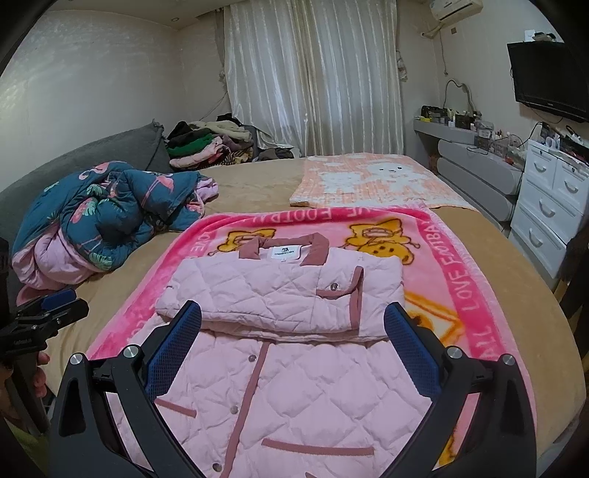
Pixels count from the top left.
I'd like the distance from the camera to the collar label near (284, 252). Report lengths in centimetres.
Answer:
59.7
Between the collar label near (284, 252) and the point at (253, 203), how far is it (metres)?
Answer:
0.489
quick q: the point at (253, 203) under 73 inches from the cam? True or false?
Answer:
True
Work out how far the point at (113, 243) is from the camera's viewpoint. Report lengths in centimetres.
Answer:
74.4
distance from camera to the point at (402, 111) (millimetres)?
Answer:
2222
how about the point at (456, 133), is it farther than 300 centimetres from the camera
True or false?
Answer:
False
